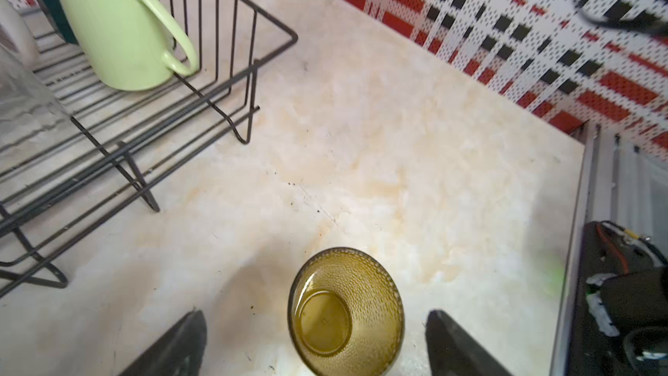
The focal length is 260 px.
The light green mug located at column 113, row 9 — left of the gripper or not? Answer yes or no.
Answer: yes
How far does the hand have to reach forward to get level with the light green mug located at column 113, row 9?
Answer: 20.5 centimeters or so.
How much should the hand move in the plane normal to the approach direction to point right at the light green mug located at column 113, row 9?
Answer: The gripper should go 17.2 centimeters to the left and 10.7 centimeters up.
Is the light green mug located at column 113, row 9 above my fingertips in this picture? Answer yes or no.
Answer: Yes.
